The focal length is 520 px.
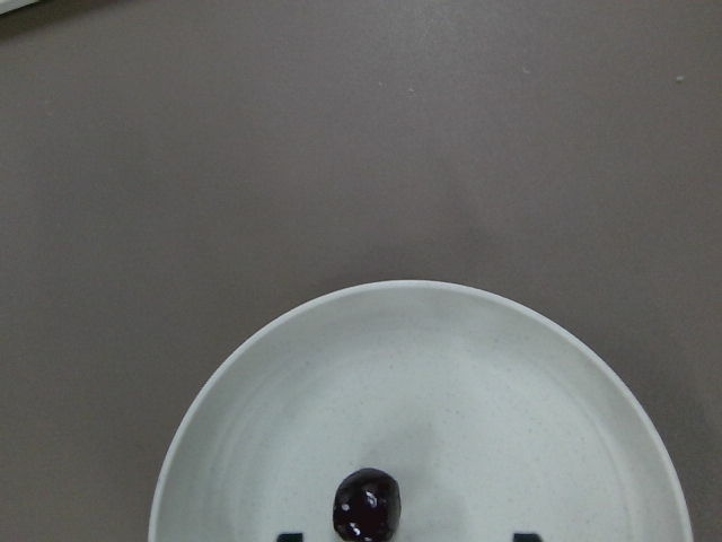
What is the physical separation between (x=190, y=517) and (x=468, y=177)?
185mm

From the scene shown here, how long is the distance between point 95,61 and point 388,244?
0.174m

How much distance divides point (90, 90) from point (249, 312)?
138 millimetres

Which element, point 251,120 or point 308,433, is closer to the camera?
point 308,433

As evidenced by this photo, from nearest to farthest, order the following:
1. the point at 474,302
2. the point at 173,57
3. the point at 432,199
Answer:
1. the point at 474,302
2. the point at 432,199
3. the point at 173,57

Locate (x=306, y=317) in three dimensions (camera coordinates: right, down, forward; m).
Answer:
(-0.023, 0.020, 0.213)

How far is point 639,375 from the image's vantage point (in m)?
0.218

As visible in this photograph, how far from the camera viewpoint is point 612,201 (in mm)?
229

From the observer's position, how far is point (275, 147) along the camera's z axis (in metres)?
0.246

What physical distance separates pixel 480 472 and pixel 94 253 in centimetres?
20.0

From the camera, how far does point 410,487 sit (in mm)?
218

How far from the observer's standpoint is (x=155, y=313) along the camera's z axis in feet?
0.790

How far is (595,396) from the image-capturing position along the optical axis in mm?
200

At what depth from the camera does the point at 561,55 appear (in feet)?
0.786

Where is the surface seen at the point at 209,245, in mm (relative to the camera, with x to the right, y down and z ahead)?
(-71, -11, 242)

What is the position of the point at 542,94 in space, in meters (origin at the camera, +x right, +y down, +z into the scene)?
(0.082, -0.080, 0.238)

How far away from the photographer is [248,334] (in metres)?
0.235

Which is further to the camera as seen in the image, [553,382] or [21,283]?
[21,283]

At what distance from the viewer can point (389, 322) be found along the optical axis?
0.219m

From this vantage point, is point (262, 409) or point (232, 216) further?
point (232, 216)

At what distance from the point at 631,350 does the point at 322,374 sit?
0.131 meters

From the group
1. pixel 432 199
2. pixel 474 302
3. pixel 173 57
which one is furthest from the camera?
pixel 173 57

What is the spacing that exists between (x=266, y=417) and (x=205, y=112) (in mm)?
146
